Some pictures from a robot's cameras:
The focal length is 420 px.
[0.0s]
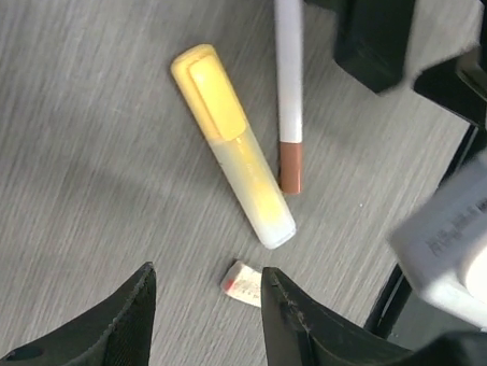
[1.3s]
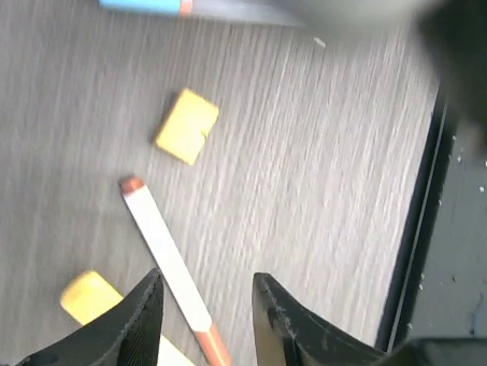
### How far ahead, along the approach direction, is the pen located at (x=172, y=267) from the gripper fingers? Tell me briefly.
About 4.9 cm, forward only.

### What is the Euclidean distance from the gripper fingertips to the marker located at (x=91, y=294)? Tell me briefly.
Close to 9.0 cm.

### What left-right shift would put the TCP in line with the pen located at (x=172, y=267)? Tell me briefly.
2.3 cm to the left or so.

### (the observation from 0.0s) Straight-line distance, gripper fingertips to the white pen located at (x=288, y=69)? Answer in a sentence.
Distance is 13.1 cm.

